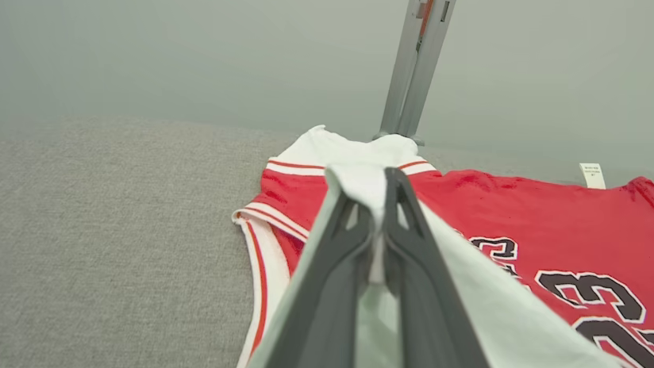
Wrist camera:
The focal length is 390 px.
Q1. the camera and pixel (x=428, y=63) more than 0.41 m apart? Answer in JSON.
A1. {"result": true}

